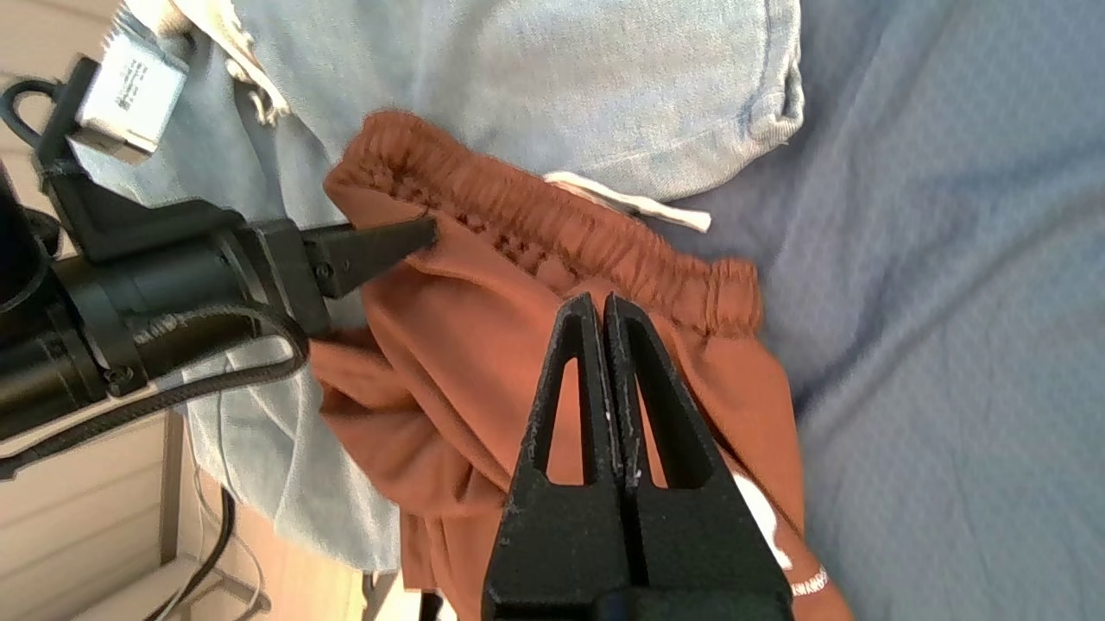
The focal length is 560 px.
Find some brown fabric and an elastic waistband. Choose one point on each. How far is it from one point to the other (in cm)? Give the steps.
Brown fabric: pixel (427, 378), depth: about 27.5 cm
Elastic waistband: pixel (704, 294), depth: about 26.1 cm
Offset across the image: about 13.9 cm
Depth offset = 27.5 - 26.1 = 1.4 cm
Total distance = sqrt(offset across the image^2 + depth offset^2) = sqrt(13.9^2 + 1.4^2) = 14.0 cm
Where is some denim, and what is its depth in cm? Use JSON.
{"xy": [634, 93], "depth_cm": 30.0}
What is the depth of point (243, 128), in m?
0.342
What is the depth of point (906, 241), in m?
0.269
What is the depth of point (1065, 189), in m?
0.247
